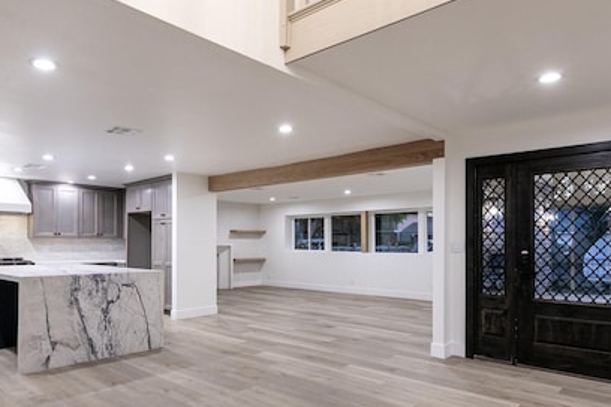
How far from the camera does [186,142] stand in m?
4.99

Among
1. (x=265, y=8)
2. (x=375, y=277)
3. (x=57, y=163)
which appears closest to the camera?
(x=265, y=8)

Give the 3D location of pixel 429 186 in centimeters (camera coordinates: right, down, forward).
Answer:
(237, -30, 896)

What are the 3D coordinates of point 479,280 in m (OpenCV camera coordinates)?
(1.82, 0.84, 4.80)

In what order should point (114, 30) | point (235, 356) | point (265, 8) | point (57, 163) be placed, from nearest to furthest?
point (114, 30) < point (265, 8) < point (235, 356) < point (57, 163)

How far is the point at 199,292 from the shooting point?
717 cm

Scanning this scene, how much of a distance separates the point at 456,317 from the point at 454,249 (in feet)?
2.48

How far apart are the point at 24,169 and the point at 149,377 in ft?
15.2

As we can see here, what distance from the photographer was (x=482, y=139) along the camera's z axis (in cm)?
489

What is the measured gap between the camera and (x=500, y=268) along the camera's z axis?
472 centimetres

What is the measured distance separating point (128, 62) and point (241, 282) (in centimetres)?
956

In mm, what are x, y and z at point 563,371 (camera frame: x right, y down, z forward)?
(2425, 1616, 4309)

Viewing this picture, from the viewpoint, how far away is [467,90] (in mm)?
3594

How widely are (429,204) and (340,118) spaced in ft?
18.8

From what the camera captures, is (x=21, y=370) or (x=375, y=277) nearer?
(x=21, y=370)

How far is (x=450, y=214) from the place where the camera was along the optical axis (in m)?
4.96

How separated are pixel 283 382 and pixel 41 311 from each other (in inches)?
96.7

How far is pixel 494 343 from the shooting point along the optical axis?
15.3ft

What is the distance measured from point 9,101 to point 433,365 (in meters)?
4.58

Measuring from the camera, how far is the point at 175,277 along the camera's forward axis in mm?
6844

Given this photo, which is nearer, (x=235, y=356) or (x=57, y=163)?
(x=235, y=356)

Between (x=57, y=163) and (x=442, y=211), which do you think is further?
(x=57, y=163)

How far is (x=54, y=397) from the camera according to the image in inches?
125
